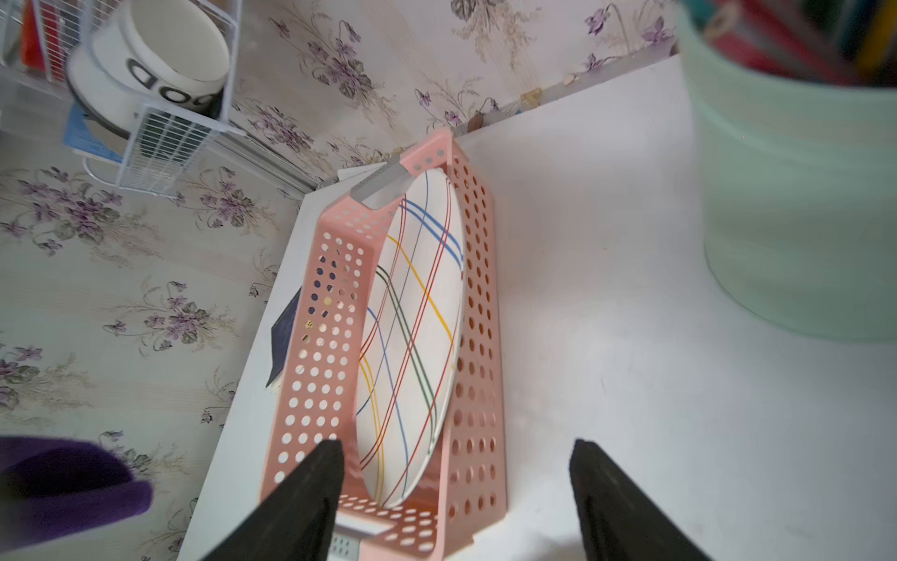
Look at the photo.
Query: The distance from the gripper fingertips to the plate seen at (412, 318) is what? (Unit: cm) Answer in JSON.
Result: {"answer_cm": 15.7}
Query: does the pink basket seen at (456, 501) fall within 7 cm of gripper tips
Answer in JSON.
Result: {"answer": false}
